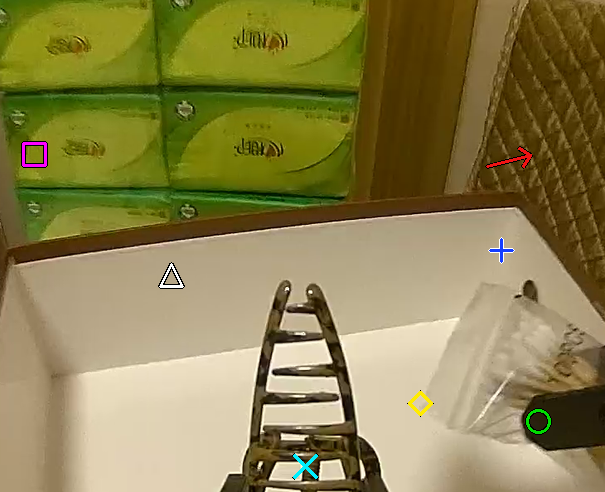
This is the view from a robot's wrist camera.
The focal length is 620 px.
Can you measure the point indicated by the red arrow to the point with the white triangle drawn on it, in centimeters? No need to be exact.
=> The point indicated by the red arrow and the point with the white triangle drawn on it are 57 centimetres apart.
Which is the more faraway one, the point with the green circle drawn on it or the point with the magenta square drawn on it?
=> Measured from the camera, the farther of the point with the green circle drawn on it and the point with the magenta square drawn on it is the point with the magenta square drawn on it.
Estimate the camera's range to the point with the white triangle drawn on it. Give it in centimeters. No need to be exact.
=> The camera's distance to the point with the white triangle drawn on it comes out to 38 centimetres.
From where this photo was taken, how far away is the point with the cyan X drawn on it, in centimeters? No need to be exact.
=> The distance between the lens and the point with the cyan X drawn on it is 13 centimetres.
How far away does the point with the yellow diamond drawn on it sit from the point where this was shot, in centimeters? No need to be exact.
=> In this image, the depth of the point with the yellow diamond drawn on it is roughly 40 centimetres.
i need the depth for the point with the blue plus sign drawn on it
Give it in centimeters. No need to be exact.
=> Looking through the camera, the point with the blue plus sign drawn on it is about 43 centimetres away.
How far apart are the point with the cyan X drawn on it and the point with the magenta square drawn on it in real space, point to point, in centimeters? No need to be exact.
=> The point with the cyan X drawn on it and the point with the magenta square drawn on it sit about 39 centimetres from each other.
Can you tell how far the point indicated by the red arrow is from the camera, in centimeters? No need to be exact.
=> The camera's distance to the point indicated by the red arrow comes out to 78 centimetres.
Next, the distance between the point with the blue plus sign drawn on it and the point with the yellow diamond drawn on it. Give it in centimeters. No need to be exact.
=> Going straight from the point with the blue plus sign drawn on it to the point with the yellow diamond drawn on it covers 12 centimetres.
